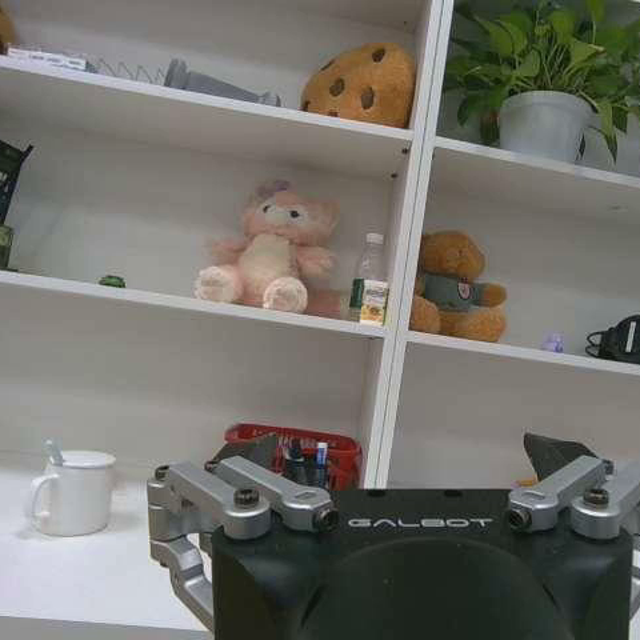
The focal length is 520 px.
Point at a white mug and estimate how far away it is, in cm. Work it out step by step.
Position in the image: (68, 491)
Opposite edges: (68, 536), (76, 451)
Apparent size = sqrt((76 - 68)**2 + (536 - 451)**2) = 85 px
Real size ~ 11.0 cm
Depth = focal length * real size / apparent size = 520 * 11.0 / 85 = 67.3 cm
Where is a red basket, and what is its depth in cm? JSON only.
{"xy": [298, 460], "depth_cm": 82.6}
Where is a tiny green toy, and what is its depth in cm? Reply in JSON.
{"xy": [112, 280], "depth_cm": 89.8}
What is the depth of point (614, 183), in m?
0.94
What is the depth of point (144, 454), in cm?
103.9
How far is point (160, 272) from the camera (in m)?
1.06
